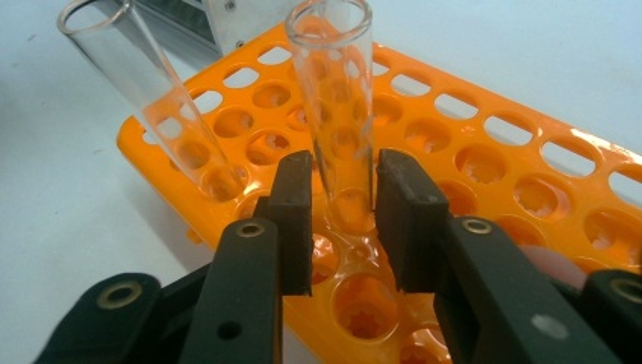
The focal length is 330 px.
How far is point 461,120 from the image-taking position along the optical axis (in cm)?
13.3

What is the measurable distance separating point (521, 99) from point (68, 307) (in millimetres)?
272

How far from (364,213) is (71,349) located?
0.069 metres

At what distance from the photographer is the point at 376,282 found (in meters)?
0.098

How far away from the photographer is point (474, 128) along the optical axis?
0.130m

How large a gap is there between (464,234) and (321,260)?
0.047m

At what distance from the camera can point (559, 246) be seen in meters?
0.100

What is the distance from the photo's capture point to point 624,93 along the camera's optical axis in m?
0.203

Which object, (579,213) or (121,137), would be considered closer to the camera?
(579,213)

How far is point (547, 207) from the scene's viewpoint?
0.110 m

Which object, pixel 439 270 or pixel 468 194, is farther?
pixel 468 194

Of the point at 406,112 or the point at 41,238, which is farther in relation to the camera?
the point at 41,238

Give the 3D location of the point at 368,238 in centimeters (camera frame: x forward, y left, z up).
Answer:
(9.8, -1.4, -1.7)

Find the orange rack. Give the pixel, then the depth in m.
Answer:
(485,160), 0.123 m

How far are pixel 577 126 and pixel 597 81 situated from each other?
0.048 metres

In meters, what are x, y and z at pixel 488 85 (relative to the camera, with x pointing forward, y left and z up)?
(0.216, -0.110, 0.063)

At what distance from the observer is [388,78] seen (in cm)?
15.1

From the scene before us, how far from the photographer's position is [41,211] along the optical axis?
181mm

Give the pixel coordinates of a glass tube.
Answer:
(338,114)
